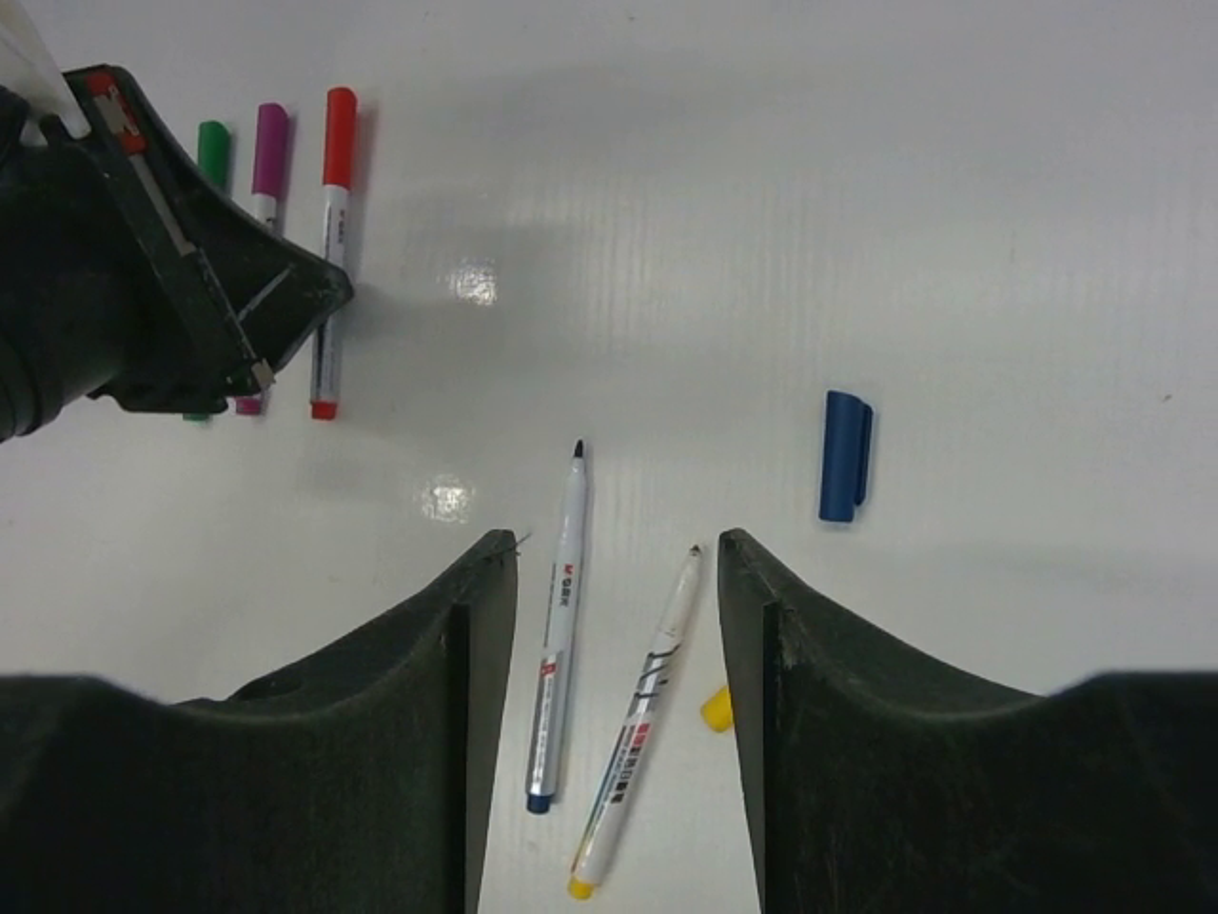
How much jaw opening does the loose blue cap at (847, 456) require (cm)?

1.5cm

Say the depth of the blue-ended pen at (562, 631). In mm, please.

269mm

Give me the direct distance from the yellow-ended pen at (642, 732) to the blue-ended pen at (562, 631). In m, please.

0.045m

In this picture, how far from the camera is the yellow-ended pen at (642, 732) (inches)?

10.0in

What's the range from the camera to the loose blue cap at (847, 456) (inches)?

9.3in

